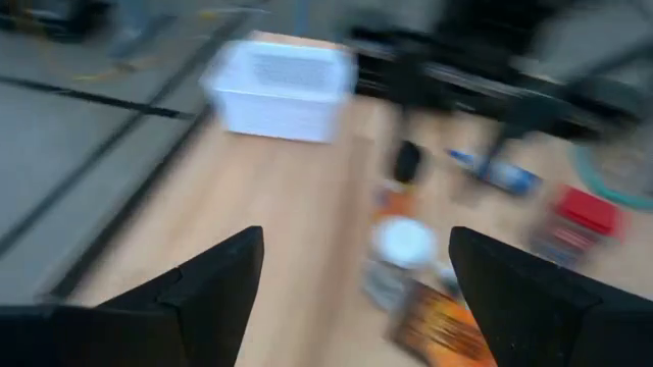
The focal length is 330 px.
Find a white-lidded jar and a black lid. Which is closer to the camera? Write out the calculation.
White-lidded jar: at (404, 244), depth ≈ 28.3 cm
Black lid: at (409, 154), depth ≈ 34.9 cm
Depths: 28.3 < 34.9
Closer: white-lidded jar
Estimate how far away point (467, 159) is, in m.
0.49
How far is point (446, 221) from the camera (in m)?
0.43
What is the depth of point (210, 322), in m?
0.07
